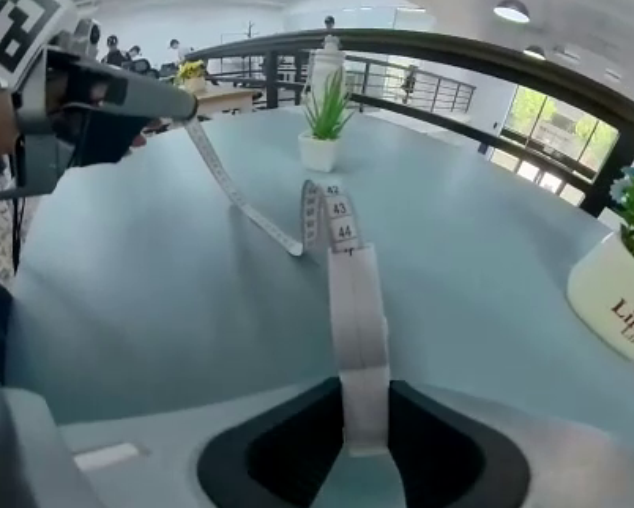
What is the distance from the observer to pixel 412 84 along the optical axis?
4.057m

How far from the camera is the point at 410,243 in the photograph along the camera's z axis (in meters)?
0.216

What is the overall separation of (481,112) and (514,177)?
637.8 centimetres

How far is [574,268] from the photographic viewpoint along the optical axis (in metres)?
0.162

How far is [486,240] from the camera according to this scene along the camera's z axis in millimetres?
222

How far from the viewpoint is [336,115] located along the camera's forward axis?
0.284 m

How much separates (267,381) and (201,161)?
354 millimetres

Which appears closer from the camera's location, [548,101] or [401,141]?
[401,141]

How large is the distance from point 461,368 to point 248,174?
0.325 metres

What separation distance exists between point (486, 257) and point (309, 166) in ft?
0.825

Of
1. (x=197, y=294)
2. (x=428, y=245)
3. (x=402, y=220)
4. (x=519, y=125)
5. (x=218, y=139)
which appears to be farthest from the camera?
(x=519, y=125)

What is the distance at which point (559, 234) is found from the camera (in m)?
0.238

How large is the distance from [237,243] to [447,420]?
0.204m

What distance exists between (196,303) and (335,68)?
52.8 centimetres

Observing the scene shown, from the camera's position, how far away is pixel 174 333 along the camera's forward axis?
0.153m

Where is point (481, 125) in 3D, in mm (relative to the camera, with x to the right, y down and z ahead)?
(3941, -3308, 4676)

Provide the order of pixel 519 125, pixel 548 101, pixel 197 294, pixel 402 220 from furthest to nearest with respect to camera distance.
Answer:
pixel 519 125 > pixel 548 101 > pixel 402 220 > pixel 197 294

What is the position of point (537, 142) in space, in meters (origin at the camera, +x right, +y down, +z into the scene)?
(4.846, -2.665, 3.767)

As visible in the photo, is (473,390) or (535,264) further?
(535,264)

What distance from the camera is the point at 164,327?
6.14 inches

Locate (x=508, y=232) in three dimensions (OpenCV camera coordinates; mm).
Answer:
(231, -29, 234)

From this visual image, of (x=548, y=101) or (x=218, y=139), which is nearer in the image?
(x=218, y=139)

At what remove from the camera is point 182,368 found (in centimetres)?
13.5
